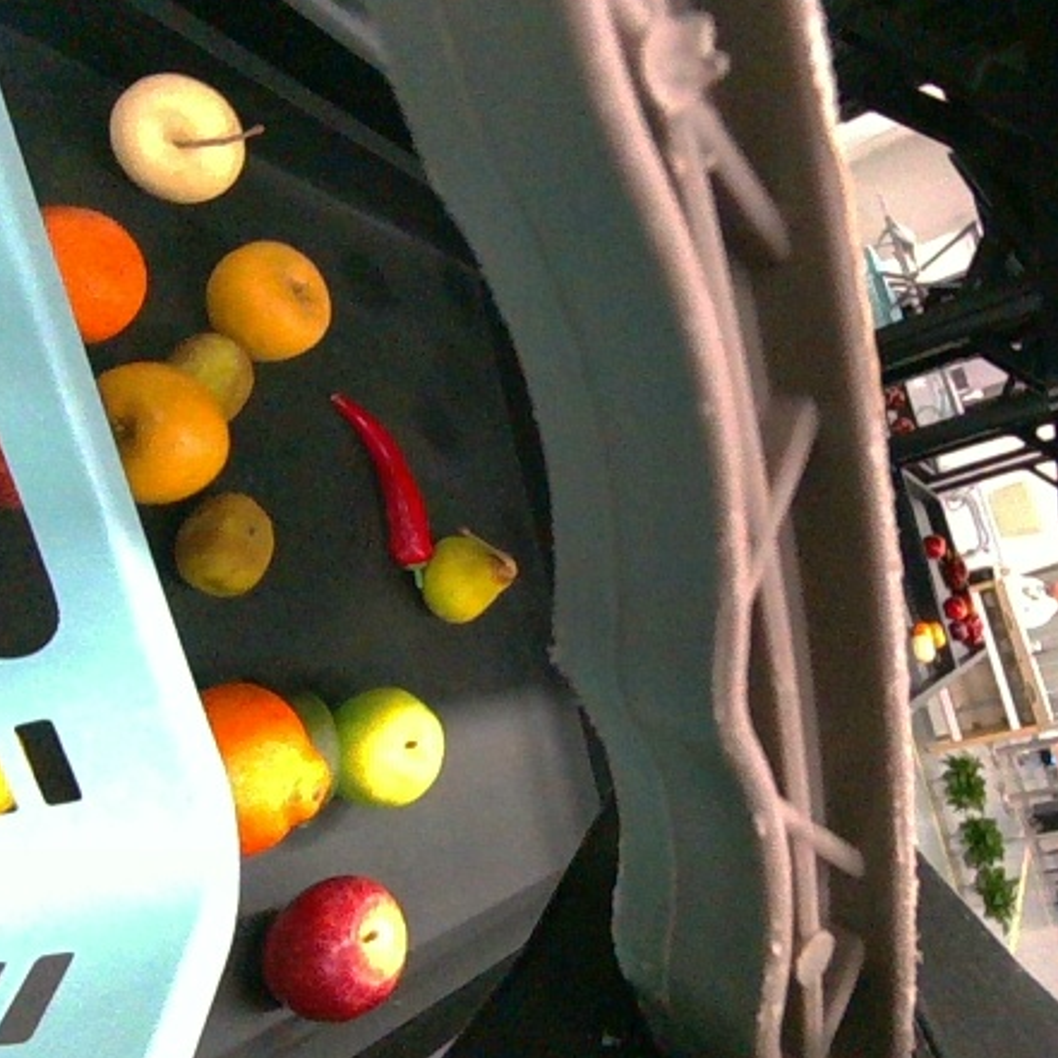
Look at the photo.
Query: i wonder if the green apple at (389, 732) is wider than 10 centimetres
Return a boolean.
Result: False
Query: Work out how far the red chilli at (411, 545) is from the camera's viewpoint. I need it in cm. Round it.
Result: 76 centimetres
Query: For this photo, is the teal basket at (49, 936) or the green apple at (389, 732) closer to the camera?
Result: The teal basket
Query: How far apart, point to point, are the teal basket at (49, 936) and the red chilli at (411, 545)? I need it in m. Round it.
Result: 0.55 metres
